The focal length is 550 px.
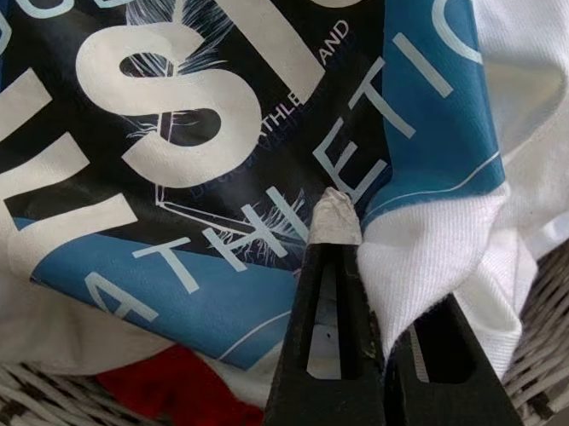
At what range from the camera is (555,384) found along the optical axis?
0.772ft

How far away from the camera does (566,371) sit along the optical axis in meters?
0.235

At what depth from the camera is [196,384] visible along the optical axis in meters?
0.211

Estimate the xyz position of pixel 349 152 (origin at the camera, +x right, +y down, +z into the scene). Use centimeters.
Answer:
(1.4, -1.3, 12.1)

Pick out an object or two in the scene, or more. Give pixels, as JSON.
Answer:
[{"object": "garment", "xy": [151, 118]}]

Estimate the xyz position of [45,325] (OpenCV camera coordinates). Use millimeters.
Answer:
(-82, 39, 196)

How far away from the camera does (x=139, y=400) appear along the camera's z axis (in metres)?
0.227

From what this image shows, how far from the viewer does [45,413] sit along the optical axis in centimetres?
24.4

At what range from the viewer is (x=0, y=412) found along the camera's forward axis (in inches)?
9.27

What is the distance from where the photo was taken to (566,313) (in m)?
0.252

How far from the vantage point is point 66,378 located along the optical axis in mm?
261
